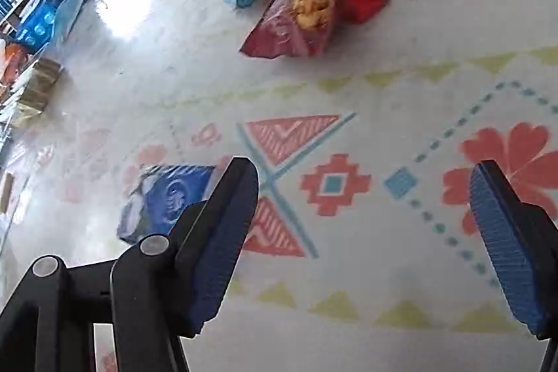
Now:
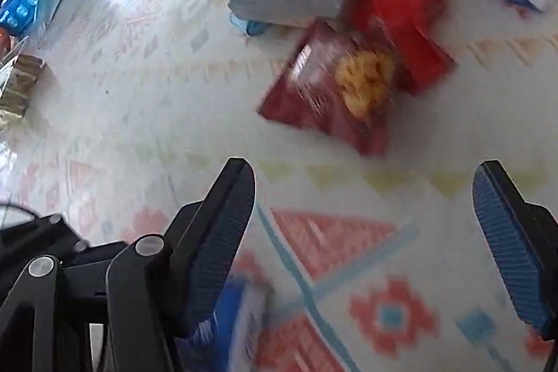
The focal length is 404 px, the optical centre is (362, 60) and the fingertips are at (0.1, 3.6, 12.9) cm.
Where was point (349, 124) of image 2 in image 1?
[303, 41]
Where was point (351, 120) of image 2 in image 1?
[304, 35]
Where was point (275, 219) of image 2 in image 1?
[250, 129]
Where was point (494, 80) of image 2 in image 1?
[419, 7]
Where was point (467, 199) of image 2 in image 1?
[394, 89]
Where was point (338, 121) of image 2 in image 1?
[296, 41]
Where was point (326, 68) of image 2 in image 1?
[287, 2]
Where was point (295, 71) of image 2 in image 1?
[267, 15]
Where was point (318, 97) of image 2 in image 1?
[281, 25]
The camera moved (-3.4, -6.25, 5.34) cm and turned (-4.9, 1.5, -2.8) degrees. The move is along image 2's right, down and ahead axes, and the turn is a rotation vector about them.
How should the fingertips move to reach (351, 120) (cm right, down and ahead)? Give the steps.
Same point in image 1: (304, 35)
Lens distortion: small
With the camera's turn undone = (304, 35) rotated by (4.9, -1.5, 2.8) degrees = (295, -3)
Shift in y = -3 − 120 = -123 px
Pixels from centre = -3 − 60 = -63 px
Depth = (focal length × move down − pixels from centre × move ahead) / shift = (404 × (-6.25) − (-63) × 5.34) / (-123) = (-2525 − (-336.42)) / (-123) = -2188.58 / (-123) = 17.8 cm
Right of the camera = (x − centre x) × depth / focal length = (351 − 362) × 17.8 / 404 = -0.5 cm
Down from the camera = (y − centre y) × depth / focal length = (120 − 60) × 17.8 / 404 = 2.6 cm
From the fingertips = (right, down, depth) − fingertips = (-0.5, 2.6, 17.8) − (0.1, 3.6, 12.9) = (-0.6, -1.0, 4.9) cm
Is that point where the fingertips would close? no
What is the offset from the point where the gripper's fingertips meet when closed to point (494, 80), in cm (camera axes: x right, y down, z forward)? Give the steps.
Same point in image 1: (419, 7)
Lens distortion: small
With the camera's turn undone = (419, 7) rotated by (4.9, -1.5, 2.8) degrees = (412, -26)
Shift in y = -26 − 80 = -106 px
Pixels from centre = -26 − 60 = -86 px
Depth = (focal length × move down − pixels from centre × move ahead) / shift = (404 × (-6.25) − (-86) × 5.34) / (-106) = (-2525 − (-459.24)) / (-106) = -2065.76 / (-106) = 19.5 cm
Right of the camera ≈ 6.6 cm
Down from the camera ≈ 1.0 cm
From the fingertips = (right, down, depth) − fingertips = (6.6, 1.0, 19.5) − (0.1, 3.6, 12.9) = (6.5, -2.6, 6.6) cm
Is that point where the fingertips would close? no
